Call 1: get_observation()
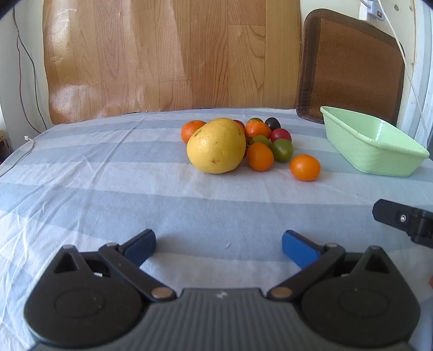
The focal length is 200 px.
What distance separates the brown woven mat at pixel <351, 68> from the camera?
37.9 cm.
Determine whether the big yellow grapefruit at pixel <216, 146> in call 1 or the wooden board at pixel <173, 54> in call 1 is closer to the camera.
The big yellow grapefruit.
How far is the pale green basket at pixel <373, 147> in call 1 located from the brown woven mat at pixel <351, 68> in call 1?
36.0 cm.
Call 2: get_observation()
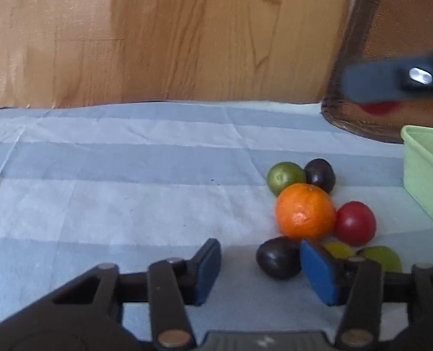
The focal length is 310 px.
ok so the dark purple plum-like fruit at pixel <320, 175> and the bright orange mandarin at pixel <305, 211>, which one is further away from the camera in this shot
The dark purple plum-like fruit.
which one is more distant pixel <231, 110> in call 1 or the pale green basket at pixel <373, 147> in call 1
Pixel <231, 110> in call 1.
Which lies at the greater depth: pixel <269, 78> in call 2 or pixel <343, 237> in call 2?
Pixel <269, 78> in call 2.
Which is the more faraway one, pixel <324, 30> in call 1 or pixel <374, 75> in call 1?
Pixel <374, 75> in call 1.
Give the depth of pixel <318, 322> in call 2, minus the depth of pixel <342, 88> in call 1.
-28.0 cm.
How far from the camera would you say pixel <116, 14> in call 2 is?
30.1 cm.
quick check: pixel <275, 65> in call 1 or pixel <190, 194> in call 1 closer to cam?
Pixel <190, 194> in call 1.
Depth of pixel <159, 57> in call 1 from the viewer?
41.1 cm.
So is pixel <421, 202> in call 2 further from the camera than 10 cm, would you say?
Yes.
